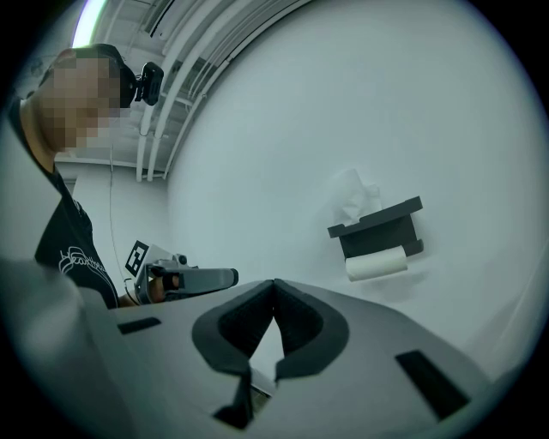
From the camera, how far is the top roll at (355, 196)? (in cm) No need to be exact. around 23 cm
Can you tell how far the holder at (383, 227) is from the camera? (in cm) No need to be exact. around 24 cm
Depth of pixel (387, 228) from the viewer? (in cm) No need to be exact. around 23 cm
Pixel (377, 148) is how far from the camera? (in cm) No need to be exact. around 24 cm
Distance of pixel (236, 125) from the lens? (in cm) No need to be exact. around 57 cm
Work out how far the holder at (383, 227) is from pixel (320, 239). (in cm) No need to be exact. around 15 cm
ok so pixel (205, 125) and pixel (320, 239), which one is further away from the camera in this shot pixel (205, 125)
